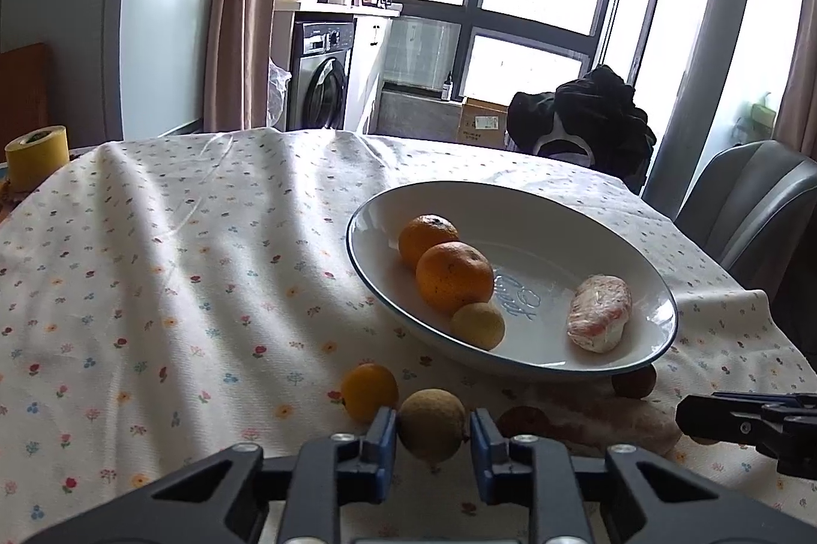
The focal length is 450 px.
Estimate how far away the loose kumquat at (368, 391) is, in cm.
19.4
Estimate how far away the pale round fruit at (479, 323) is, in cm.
23.8
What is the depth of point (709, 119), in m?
1.064
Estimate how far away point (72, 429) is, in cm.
14.9
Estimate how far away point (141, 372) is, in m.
0.185
